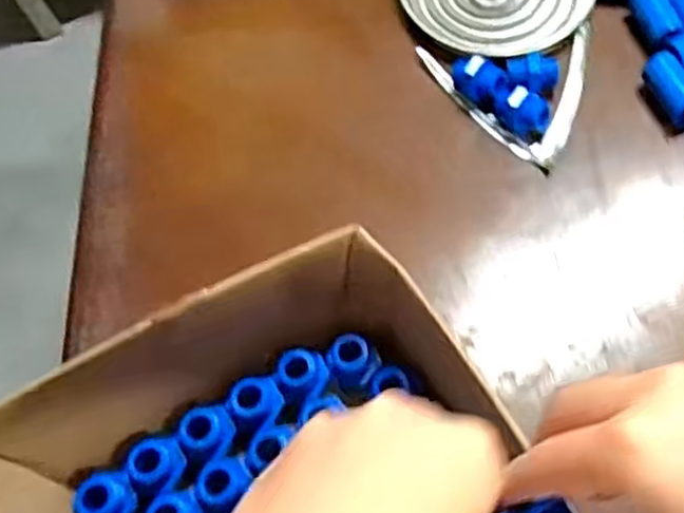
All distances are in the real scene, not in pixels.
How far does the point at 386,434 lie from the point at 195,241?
34.1cm

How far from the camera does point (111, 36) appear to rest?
603 mm

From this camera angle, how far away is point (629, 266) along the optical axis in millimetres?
476

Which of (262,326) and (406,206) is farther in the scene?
(406,206)

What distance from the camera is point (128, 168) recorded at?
549 mm

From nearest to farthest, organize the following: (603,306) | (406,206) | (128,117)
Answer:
(603,306), (406,206), (128,117)

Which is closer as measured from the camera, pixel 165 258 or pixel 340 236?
pixel 340 236

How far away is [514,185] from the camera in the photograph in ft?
1.671

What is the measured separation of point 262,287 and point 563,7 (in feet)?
1.023

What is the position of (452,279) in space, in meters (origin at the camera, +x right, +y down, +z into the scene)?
(0.067, 0.014, 0.482)

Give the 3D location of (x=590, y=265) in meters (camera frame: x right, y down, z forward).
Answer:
(0.154, 0.006, 0.480)

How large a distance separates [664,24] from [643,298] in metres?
0.201

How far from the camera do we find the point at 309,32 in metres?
0.571

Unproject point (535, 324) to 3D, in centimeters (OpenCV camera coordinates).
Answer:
(11.5, 4.1, 46.4)

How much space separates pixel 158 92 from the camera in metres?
0.570

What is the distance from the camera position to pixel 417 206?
0.511 m

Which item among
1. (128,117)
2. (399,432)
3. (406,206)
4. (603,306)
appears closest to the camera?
(399,432)

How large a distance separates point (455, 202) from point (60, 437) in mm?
253

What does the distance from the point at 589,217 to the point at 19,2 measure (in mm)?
1307

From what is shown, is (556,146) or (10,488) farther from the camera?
(556,146)

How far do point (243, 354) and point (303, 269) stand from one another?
6.3cm

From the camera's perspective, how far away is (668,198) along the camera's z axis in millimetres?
489

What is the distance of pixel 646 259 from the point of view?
1.564ft
